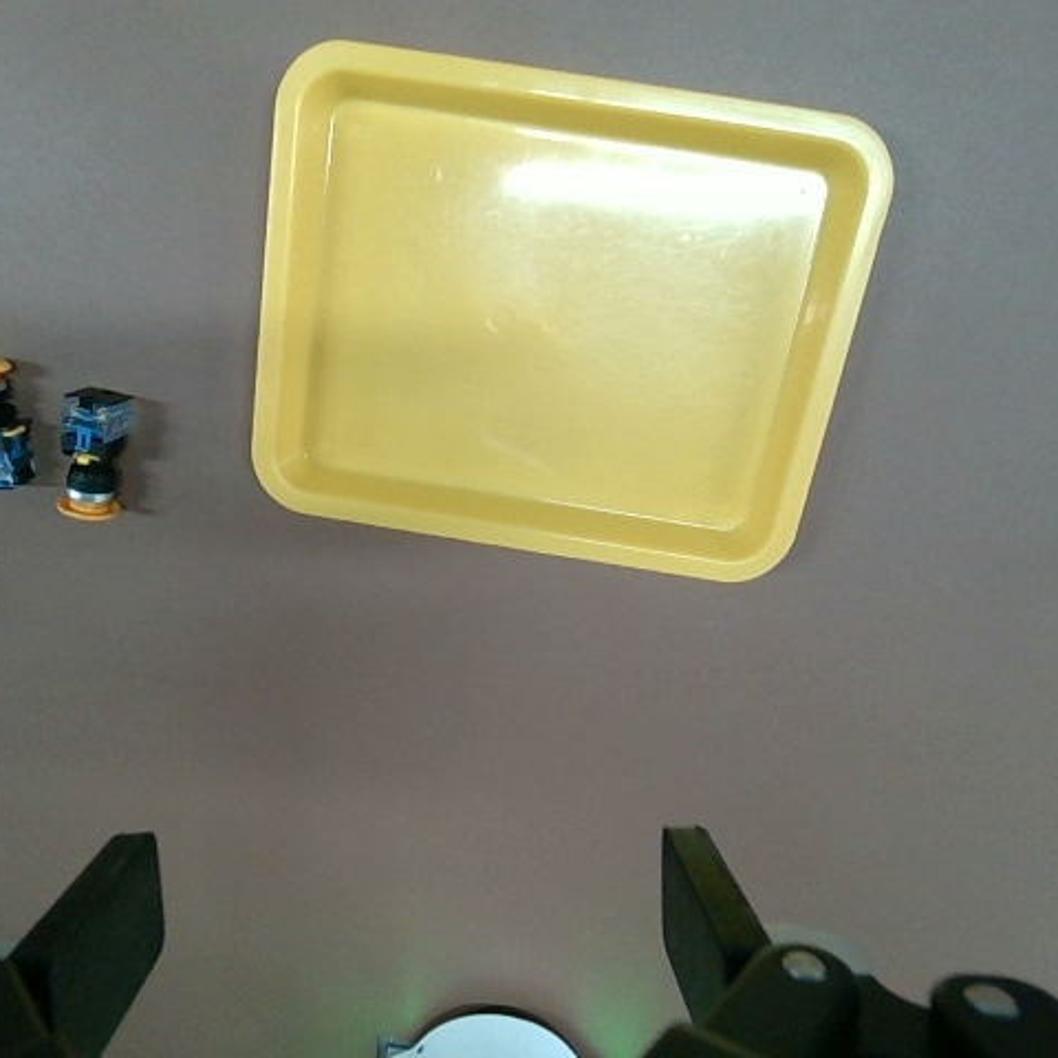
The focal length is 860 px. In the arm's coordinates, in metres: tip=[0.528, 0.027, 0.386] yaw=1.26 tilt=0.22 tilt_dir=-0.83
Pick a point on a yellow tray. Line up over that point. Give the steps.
Yellow tray: pixel (563, 296)
Spot straight below the gripper: (511, 440)
Offset right in the image: about 0.030 m
Offset up in the image: about 0.086 m
Image right, in the arm's axes = (cos(yaw), sin(yaw)) = (cos(1.26), sin(1.26)) = (0.306, 0.952)
Image up, in the arm's axes = (-sin(yaw), cos(yaw)) = (-0.952, 0.306)
Move = offset right * image right + offset up * image up = 0.030 * (0.306, 0.952) + 0.086 * (-0.952, 0.306) = (-0.073, 0.055) m
New position = tip + move = (0.528, 0.027) + (-0.073, 0.055) = (0.455, 0.082) m
Distance to move = sqrt((-0.073)^2 + 0.055^2) = 0.091 m
Already lined up (within 0.02 m)? 0.091 >= 0.02, so no
